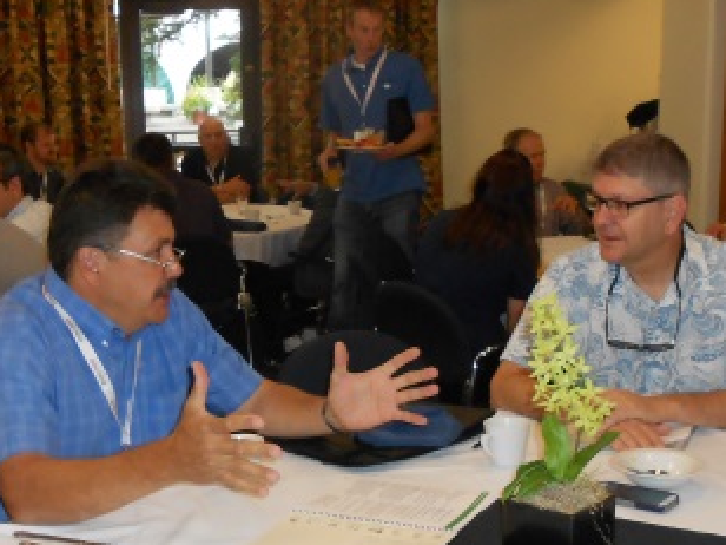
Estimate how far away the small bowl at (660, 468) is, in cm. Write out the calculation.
Opposite edges: (615, 463), (696, 465)
True size ≈ 14.6 cm
Size in pixels = √((696 - 615)² + (465 - 463)²) = 81 px
Focal length ≈ 1100 px
Depth = focal length · true size / size in pixels = 1100 · 14.6 / 81 = 198.3 cm
